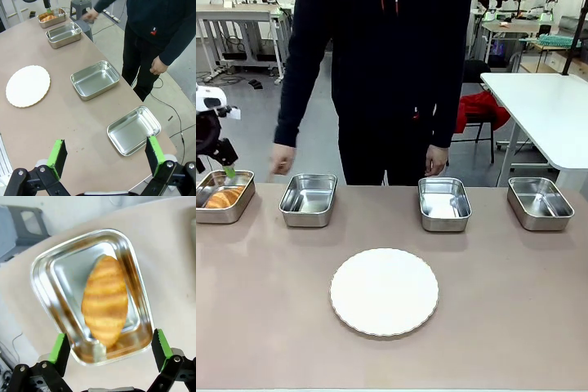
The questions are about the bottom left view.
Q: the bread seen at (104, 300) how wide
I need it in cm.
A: 6.4 cm
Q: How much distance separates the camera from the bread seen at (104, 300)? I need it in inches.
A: 7.7 in
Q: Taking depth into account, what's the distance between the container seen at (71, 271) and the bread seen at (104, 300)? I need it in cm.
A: 7.0 cm
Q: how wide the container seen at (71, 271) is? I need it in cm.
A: 12.8 cm
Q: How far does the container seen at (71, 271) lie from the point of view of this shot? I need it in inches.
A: 8.7 in
